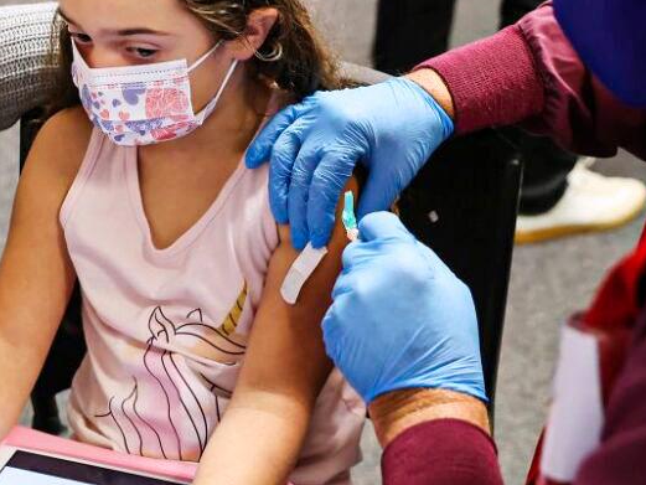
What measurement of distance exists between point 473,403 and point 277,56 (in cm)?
48

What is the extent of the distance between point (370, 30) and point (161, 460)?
2299 millimetres

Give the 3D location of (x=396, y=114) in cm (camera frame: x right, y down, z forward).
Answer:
(7, -12, 121)

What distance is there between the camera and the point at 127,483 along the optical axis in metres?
1.22

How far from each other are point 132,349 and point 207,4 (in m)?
0.38

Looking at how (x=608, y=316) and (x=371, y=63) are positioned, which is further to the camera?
(x=371, y=63)

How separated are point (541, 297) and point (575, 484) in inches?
73.8

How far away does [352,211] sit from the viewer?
4.09 ft

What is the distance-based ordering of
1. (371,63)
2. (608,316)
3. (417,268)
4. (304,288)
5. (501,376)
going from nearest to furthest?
1. (608,316)
2. (417,268)
3. (304,288)
4. (501,376)
5. (371,63)

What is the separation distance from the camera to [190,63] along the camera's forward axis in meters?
1.23

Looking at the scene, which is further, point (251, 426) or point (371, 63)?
point (371, 63)

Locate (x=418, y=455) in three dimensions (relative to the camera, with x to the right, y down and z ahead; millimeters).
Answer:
(66, 150, 884)

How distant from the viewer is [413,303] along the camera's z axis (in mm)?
1012

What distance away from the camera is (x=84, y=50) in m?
1.24

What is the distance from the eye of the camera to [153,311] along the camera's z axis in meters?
1.32

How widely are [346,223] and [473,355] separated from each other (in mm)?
247

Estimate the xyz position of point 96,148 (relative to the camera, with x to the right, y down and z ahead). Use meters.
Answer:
(-0.25, -0.10, 1.34)

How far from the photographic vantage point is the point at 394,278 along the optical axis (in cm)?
104

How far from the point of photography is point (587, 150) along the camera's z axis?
123cm

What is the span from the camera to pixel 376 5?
3.40 meters

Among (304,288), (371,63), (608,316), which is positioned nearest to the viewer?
(608,316)

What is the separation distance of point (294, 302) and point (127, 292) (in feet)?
0.70
